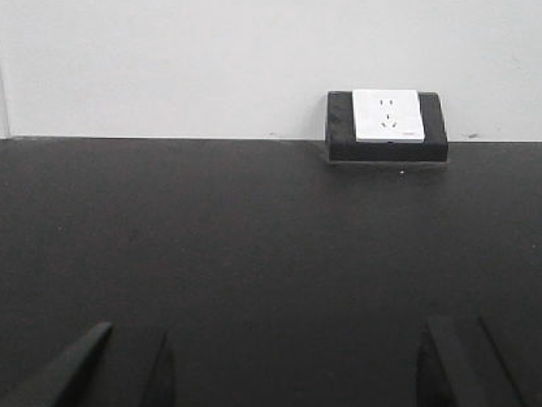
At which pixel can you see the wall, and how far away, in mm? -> (290, 16), 800mm
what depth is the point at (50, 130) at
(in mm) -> I'd say 863mm.
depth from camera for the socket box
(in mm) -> About 786mm from the camera.
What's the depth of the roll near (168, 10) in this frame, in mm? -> I'd need a view that shows the roll, and this one doesn't.
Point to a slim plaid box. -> This image doesn't seem to have a slim plaid box in it.
